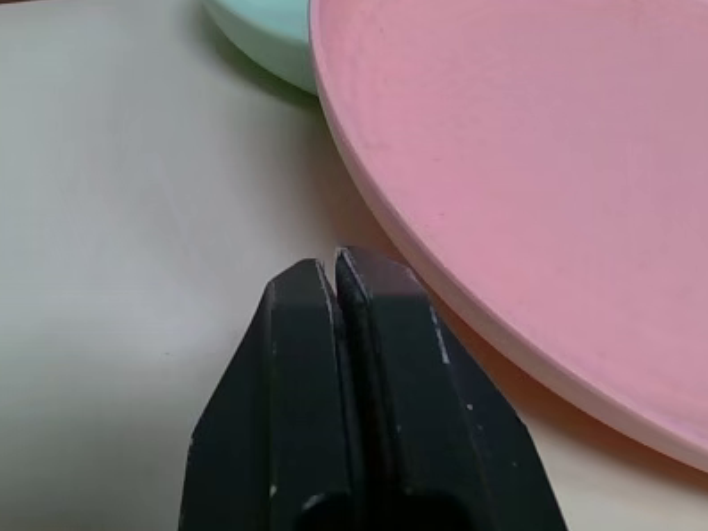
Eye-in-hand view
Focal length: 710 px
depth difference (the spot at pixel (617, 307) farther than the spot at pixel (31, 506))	2.1 inches
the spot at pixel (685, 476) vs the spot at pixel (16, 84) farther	The spot at pixel (16, 84)
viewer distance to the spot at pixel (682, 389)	6.0 inches
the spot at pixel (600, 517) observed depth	5.1 inches
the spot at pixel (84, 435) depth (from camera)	4.8 inches
